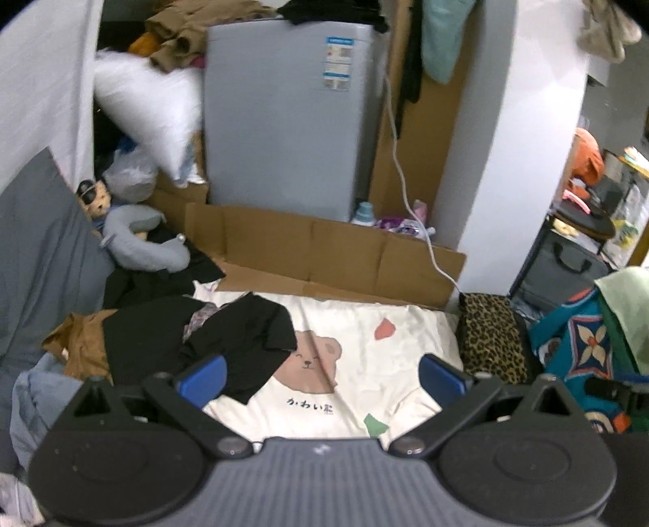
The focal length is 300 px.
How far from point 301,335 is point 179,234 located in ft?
1.826

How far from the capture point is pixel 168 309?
0.675 m

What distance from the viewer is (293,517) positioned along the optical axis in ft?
0.130

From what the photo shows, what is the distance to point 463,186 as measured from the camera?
0.780 meters

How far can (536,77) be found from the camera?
1.492ft

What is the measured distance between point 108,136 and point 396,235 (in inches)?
39.53

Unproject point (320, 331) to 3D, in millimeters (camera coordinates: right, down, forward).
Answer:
(-17, 117, 806)

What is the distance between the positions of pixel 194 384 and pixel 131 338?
63.0cm

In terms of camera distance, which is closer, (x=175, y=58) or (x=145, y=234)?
(x=175, y=58)

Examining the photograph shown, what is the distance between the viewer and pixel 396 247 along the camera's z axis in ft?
2.751

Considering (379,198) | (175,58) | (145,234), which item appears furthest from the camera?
(379,198)

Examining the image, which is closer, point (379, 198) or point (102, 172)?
point (102, 172)

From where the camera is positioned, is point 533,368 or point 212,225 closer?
point 533,368

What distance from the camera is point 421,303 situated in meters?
0.927

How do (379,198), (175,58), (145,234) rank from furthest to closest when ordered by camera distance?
(379,198) → (145,234) → (175,58)

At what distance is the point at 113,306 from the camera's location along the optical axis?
2.227ft

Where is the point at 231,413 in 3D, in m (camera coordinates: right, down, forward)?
(-0.207, 0.273, 0.597)

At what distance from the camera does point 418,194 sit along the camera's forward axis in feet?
3.406

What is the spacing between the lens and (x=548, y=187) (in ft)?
2.074

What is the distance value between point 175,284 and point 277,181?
418 millimetres

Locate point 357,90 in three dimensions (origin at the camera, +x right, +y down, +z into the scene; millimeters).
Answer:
(78, -509, 655)

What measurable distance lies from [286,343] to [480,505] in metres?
0.725

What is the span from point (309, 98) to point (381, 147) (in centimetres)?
35.5
